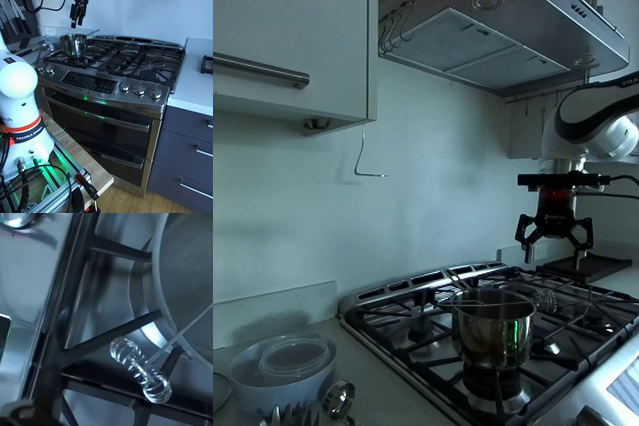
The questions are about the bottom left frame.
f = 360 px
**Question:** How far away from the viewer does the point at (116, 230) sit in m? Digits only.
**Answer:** 0.39

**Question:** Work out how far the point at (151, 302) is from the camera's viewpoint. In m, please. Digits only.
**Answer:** 0.35

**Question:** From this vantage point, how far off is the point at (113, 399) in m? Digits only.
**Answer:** 0.36

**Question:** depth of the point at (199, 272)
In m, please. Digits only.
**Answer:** 0.35

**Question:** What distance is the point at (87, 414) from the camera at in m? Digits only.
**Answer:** 0.36

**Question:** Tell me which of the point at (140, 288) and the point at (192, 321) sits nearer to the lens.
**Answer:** point at (192, 321)

